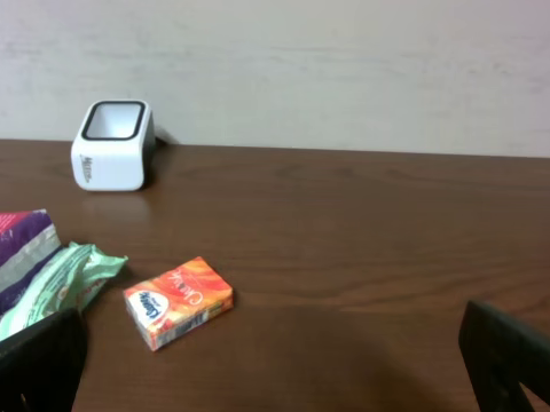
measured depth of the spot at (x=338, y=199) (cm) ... 48
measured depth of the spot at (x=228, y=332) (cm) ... 29
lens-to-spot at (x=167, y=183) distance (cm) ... 50
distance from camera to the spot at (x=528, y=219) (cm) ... 45
